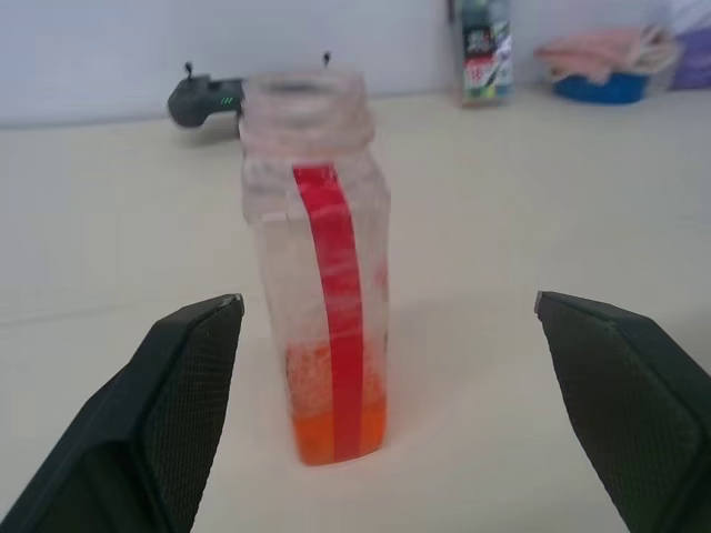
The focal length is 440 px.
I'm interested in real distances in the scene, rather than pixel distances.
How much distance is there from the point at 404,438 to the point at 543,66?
1.897 feet

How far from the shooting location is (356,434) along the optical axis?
0.186 meters

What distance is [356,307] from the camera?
0.492 feet

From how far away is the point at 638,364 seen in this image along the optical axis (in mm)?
67

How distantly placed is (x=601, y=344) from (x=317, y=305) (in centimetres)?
8.9

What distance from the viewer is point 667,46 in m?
0.560

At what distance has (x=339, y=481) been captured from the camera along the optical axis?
18.7cm

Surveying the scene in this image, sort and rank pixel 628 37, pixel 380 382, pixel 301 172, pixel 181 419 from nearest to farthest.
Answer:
pixel 181 419, pixel 301 172, pixel 380 382, pixel 628 37

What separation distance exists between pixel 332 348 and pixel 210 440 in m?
0.080

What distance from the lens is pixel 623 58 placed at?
1.752 ft

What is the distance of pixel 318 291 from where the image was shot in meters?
0.143

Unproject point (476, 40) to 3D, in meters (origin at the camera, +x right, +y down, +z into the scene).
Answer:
(0.152, -0.291, 0.552)

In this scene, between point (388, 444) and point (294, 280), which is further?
point (388, 444)

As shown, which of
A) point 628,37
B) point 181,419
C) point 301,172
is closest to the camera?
point 181,419

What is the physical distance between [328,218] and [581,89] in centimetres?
59.8

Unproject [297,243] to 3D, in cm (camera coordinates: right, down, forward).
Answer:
(-1.8, -0.7, 13.3)

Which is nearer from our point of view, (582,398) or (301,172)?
(582,398)

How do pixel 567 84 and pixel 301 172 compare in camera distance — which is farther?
pixel 567 84

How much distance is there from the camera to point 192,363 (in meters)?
0.073

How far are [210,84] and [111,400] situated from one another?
504mm

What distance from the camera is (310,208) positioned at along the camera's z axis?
0.423 ft

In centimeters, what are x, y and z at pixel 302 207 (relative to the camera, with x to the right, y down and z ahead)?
(-1.6, -1.8, 12.9)
